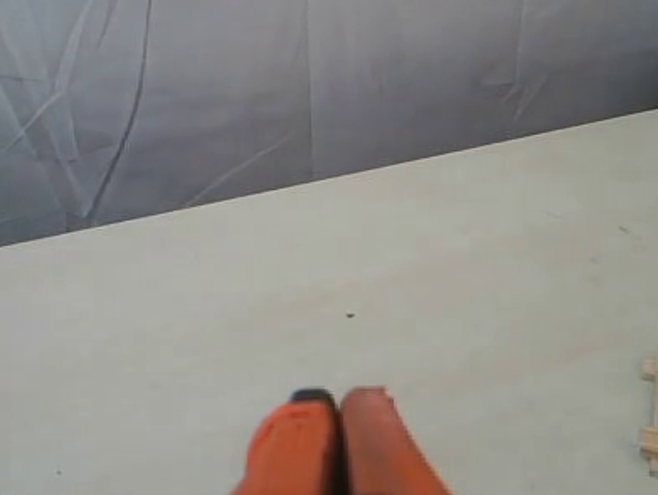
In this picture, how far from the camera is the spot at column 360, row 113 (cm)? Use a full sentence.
The spot at column 360, row 113 lies at roughly 89.6 cm from the camera.
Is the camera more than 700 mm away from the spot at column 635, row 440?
no
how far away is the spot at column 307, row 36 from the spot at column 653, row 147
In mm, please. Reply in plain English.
Straight-line distance, the spot at column 653, row 147 to the spot at column 307, row 36: 366 mm.
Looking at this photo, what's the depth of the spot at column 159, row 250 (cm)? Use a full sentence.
The camera sees the spot at column 159, row 250 at a depth of 67.6 cm.
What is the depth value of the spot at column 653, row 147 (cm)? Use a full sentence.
Measured from the camera, the spot at column 653, row 147 is 83.5 cm away.
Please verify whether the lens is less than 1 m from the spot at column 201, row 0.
yes
